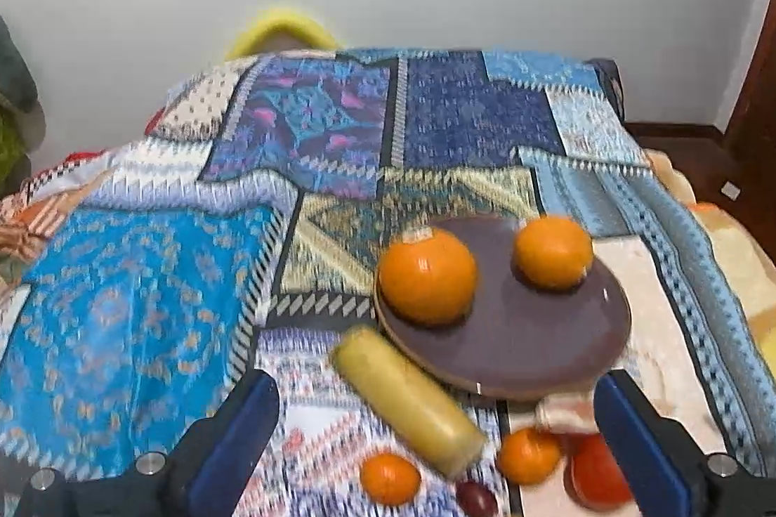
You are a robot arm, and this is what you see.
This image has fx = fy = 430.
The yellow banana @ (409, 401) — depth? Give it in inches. 9.2 in from the camera.
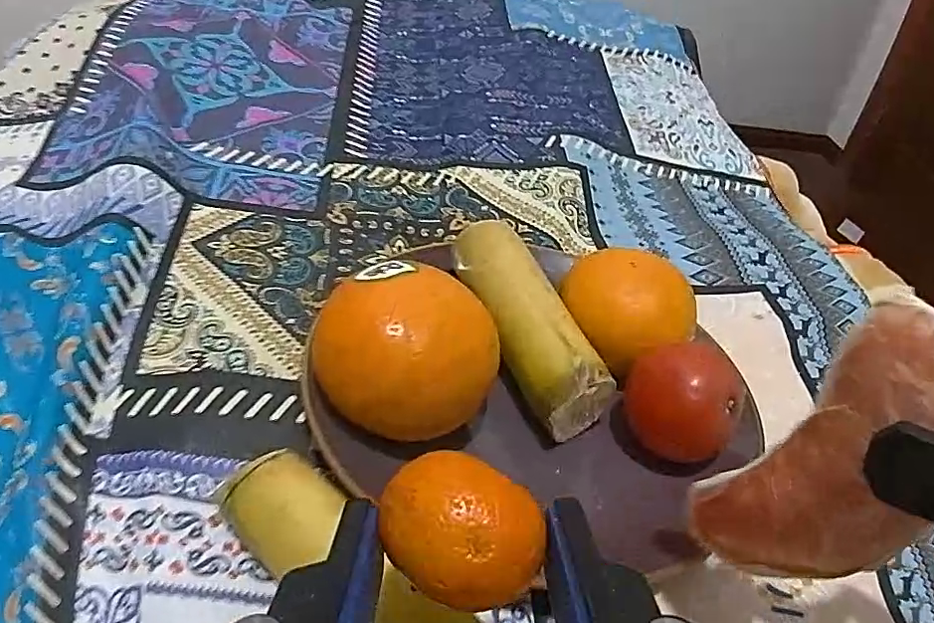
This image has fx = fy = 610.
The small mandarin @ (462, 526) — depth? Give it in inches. 4.1 in from the camera.
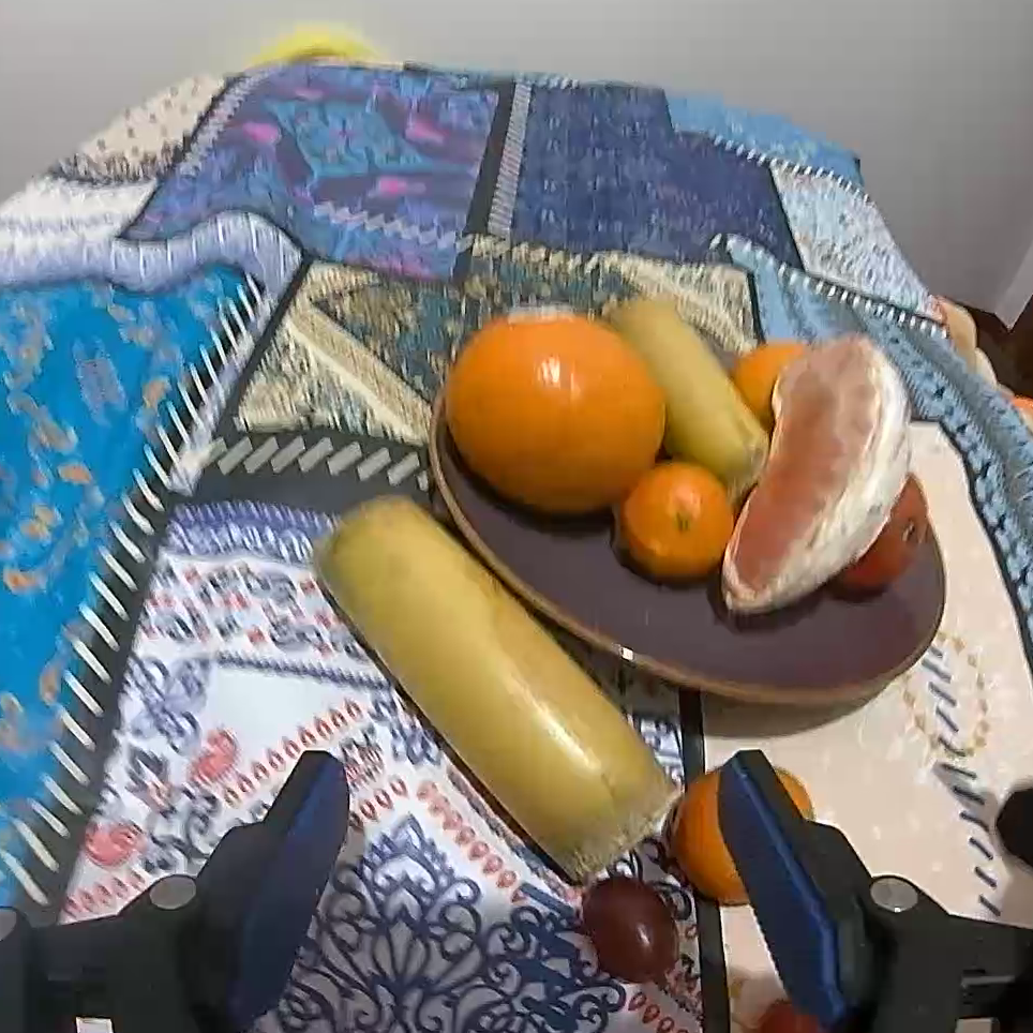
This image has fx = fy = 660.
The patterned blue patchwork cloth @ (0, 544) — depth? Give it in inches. 6.4 in from the camera.
